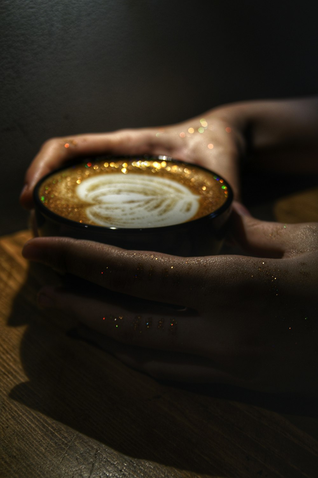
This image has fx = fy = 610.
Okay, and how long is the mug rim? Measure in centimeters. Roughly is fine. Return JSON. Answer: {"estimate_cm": 10}
